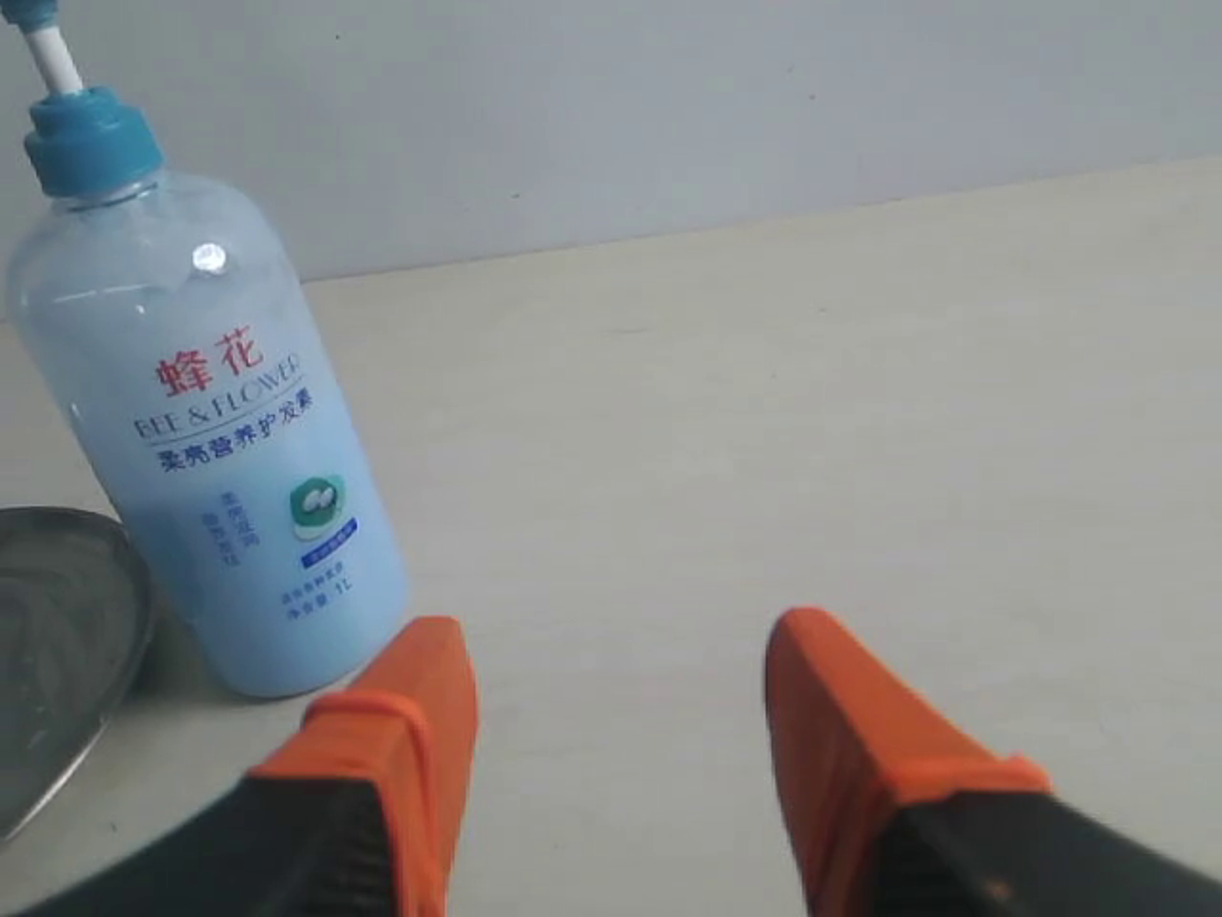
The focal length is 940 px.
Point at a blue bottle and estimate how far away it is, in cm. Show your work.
Location: (212, 440)
Endpoints: (53, 402), (294, 274)
Apparent size = √((294 − 53)² + (402 − 274)²) = 273 px
Physical size ≈ 8.7 cm
Distance = focal length × physical size / apparent size = 940 × 8.7 / 273 = 30.0 cm
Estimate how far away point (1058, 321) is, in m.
0.52
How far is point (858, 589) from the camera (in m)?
0.38
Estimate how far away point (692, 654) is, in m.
0.36
